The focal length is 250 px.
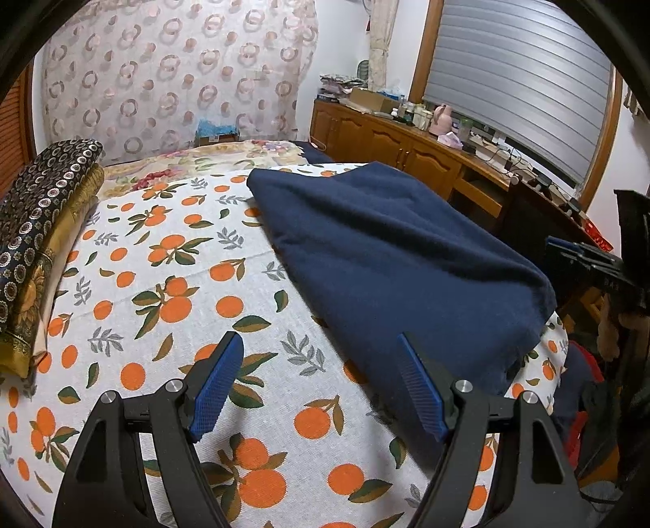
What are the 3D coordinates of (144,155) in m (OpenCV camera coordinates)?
(-1.268, -0.858, 1.350)

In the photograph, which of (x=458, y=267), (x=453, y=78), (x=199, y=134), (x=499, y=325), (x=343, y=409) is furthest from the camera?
(x=199, y=134)

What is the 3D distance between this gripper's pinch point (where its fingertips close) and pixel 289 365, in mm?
33

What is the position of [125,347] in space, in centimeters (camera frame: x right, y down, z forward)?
(-13.1, 5.0, 12.7)

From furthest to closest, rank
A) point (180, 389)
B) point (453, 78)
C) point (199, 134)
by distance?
point (199, 134)
point (453, 78)
point (180, 389)

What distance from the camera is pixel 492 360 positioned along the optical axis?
148mm

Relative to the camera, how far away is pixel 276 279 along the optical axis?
0.194 meters

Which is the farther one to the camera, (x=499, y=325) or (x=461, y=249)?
(x=461, y=249)

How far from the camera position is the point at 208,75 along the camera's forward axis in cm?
122.7

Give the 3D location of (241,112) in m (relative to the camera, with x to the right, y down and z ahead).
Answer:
(-0.584, -1.208, 1.546)

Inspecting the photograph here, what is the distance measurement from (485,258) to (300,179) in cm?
21.7

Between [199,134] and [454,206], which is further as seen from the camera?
[199,134]

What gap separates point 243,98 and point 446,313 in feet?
6.474

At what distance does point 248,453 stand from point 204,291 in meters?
0.117

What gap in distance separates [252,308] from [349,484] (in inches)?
5.18

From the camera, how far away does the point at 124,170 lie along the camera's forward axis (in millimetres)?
852

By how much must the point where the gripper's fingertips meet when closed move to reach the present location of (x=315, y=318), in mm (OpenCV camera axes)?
(-3, -3, 44)

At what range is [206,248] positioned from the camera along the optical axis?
0.676 feet

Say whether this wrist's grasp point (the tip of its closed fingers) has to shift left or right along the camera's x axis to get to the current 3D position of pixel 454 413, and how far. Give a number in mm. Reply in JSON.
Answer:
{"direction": "right", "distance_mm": 42}

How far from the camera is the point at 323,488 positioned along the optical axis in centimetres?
9.6

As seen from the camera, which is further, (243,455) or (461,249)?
(461,249)

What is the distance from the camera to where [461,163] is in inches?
39.40

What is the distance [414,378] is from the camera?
8.7cm

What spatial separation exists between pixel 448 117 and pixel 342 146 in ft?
2.645

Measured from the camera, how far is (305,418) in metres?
0.125

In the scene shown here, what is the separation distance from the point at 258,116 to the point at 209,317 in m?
1.954

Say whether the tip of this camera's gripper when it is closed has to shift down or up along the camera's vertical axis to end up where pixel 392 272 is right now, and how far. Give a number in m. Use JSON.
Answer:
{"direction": "up", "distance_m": 0.036}
